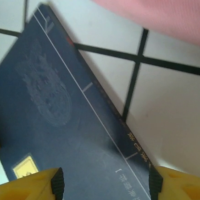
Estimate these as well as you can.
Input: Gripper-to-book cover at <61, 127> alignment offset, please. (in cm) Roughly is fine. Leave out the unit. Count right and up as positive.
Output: (-3, +0)
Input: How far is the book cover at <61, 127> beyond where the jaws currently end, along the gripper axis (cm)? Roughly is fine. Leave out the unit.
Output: 4
